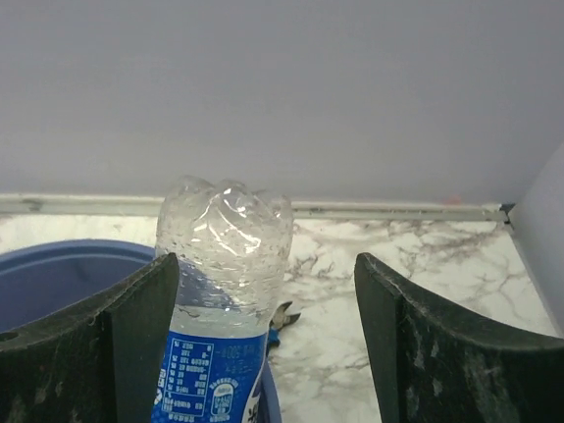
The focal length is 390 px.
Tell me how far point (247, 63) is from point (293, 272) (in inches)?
11.32

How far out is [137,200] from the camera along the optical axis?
24.93 inches

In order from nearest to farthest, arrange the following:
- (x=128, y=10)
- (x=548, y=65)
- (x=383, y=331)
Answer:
(x=383, y=331) < (x=128, y=10) < (x=548, y=65)

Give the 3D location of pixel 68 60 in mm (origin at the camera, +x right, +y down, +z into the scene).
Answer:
(-259, -183, 460)

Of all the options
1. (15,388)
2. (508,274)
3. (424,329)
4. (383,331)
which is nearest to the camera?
(15,388)

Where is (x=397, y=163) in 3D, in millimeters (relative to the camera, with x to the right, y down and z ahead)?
(178, -74, 592)

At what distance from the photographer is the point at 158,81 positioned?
1.589 ft

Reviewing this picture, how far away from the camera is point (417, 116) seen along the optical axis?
52.6 cm

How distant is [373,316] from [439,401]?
0.050 meters

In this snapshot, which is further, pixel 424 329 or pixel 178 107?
pixel 178 107

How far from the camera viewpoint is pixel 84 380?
3.13 inches

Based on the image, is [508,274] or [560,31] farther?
[508,274]

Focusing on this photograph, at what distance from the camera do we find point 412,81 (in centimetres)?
48.7

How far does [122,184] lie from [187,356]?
0.525m

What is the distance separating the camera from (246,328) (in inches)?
6.58

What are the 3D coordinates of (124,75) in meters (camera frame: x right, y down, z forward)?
(-0.197, -0.170, 0.476)

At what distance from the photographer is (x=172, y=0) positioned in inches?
16.14

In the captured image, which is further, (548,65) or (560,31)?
(548,65)

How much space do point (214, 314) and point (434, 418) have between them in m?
0.103

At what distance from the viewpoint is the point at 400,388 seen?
0.095m

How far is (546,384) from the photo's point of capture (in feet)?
0.156

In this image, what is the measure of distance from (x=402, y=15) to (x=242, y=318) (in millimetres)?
398

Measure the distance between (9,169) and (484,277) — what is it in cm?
74.3
